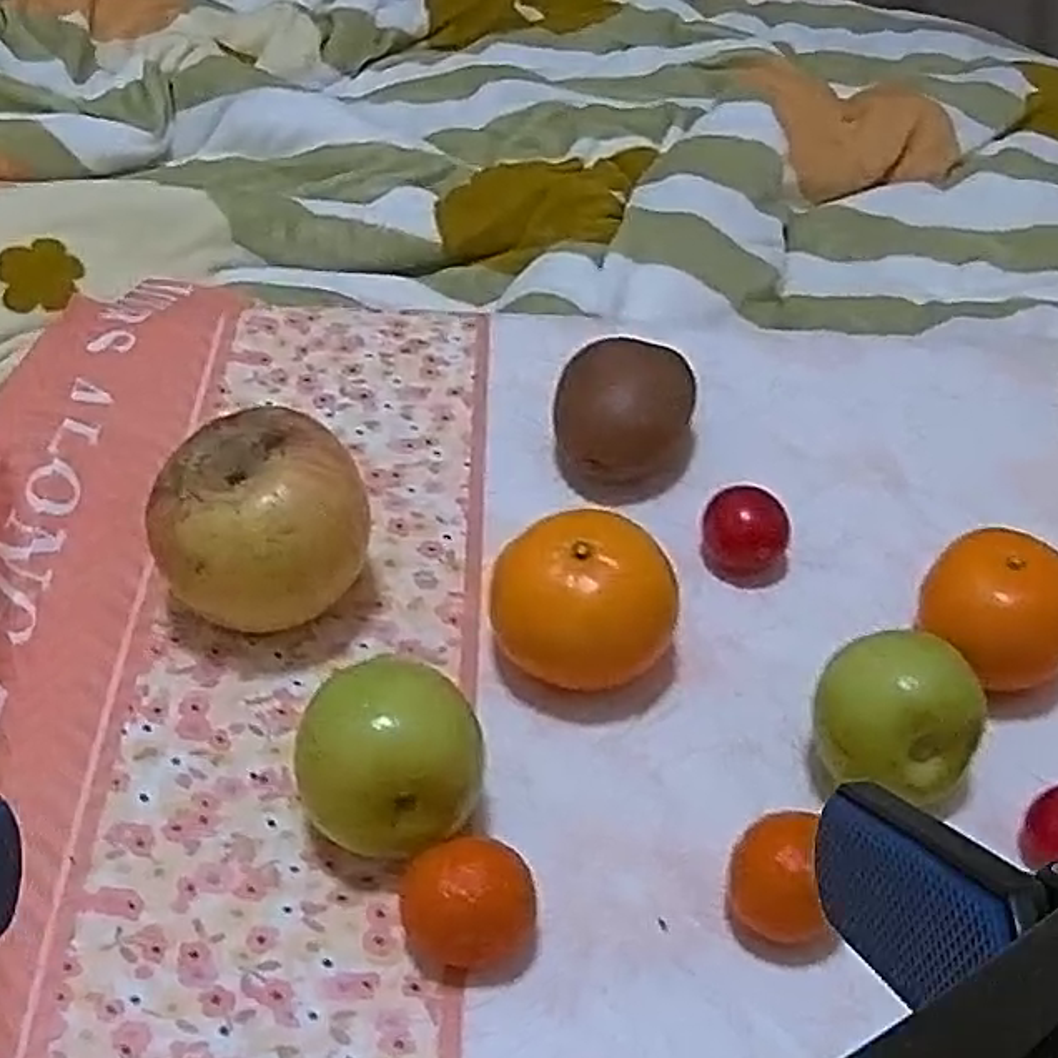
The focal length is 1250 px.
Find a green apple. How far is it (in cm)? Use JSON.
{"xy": [386, 757], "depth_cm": 32.3}
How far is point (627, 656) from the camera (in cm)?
37.1
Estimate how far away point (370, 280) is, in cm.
89.7
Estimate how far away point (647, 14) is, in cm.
125.1
